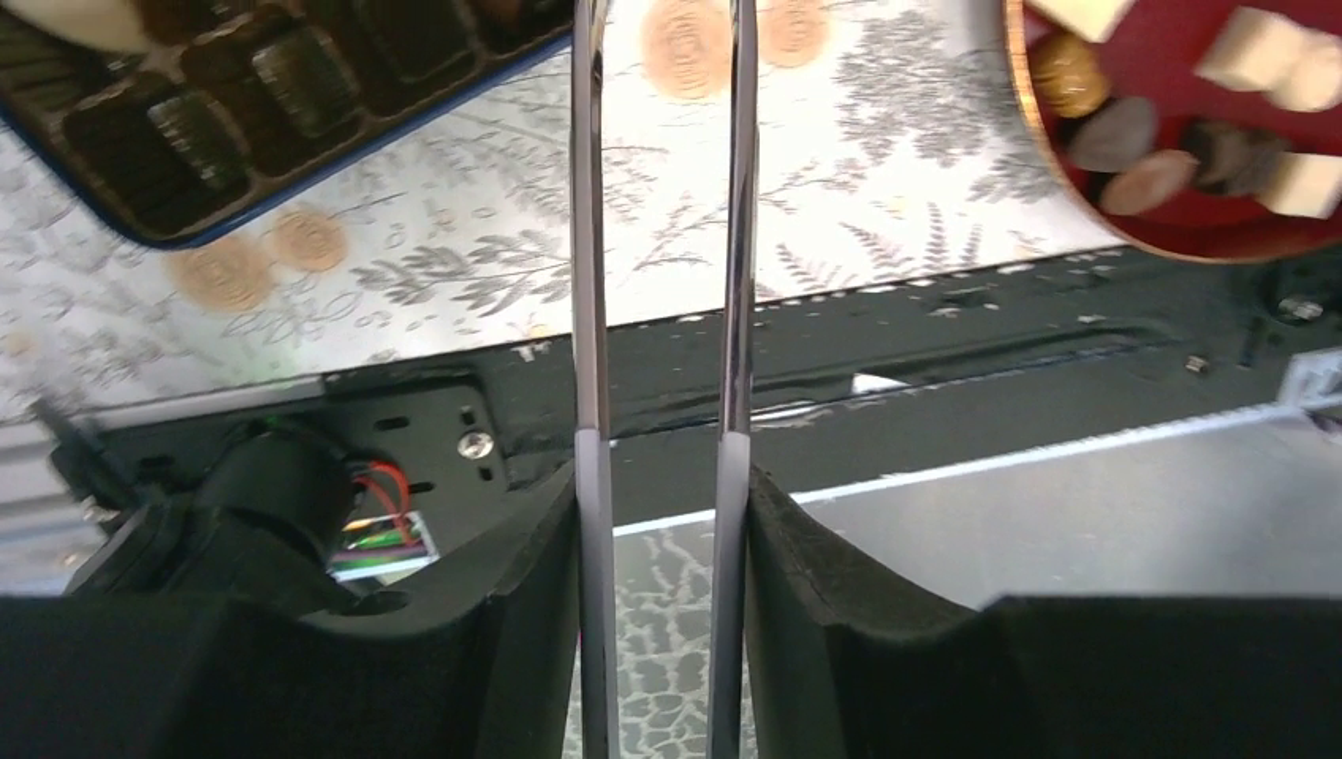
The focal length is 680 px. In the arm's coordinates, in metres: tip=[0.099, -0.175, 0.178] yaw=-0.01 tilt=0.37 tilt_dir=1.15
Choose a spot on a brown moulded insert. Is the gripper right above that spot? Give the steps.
Brown moulded insert: at (146, 135)
Spot straight below the gripper: (607, 230)
Offset right in the image ≈ -0.162 m
Offset up in the image ≈ 0.047 m
Image right, in the arm's axes = (cos(yaw), sin(yaw)) = (cos(-0.01), sin(-0.01)) = (1.000, -0.010)
Image up, in the arm's axes = (-sin(yaw), cos(yaw)) = (0.010, 1.000)
Move = offset right * image right + offset up * image up = -0.162 * (1.000, -0.010) + 0.047 * (0.010, 1.000) = (-0.162, 0.049) m
New position = tip + move = (0.099, -0.175) + (-0.162, 0.049) = (-0.063, -0.126) m
Length of the move = sqrt((-0.162)^2 + 0.049^2) = 0.169 m
Lined up (within 0.02 m)? 0.169 >= 0.02, so no
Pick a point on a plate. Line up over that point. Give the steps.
Plate: at (1214, 230)
Spot straight below the gripper: (607, 230)
Offset right in the image ≈ 0.294 m
Offset up in the image ≈ -0.006 m
Image right, in the arm's axes = (cos(yaw), sin(yaw)) = (cos(-0.01), sin(-0.01)) = (1.000, -0.010)
Image up, in the arm's axes = (-sin(yaw), cos(yaw)) = (0.010, 1.000)
Move = offset right * image right + offset up * image up = 0.294 * (1.000, -0.010) + (-0.006) * (0.010, 1.000) = (0.294, -0.009) m
New position = tip + move = (0.099, -0.175) + (0.294, -0.009) = (0.393, -0.184) m
Length of the move = sqrt(0.294^2 + (-0.009)^2) = 0.294 m
Lined up before the move (within 0.02 m)? 0.294 >= 0.02, so no
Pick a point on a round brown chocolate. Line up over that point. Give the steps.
Round brown chocolate: at (1069, 78)
Spot straight below the gripper: (607, 230)
Offset right in the image ≈ 0.187 m
Offset up in the image ≈ 0.063 m
Image right, in the arm's axes = (cos(yaw), sin(yaw)) = (cos(-0.01), sin(-0.01)) = (1.000, -0.010)
Image up, in the arm's axes = (-sin(yaw), cos(yaw)) = (0.010, 1.000)
Move = offset right * image right + offset up * image up = 0.187 * (1.000, -0.010) + 0.063 * (0.010, 1.000) = (0.188, 0.061) m
New position = tip + move = (0.099, -0.175) + (0.188, 0.061) = (0.287, -0.114) m
Length of the move = sqrt(0.188^2 + 0.061^2) = 0.198 m
Lined up before the move (within 0.02 m)? 0.198 >= 0.02, so no
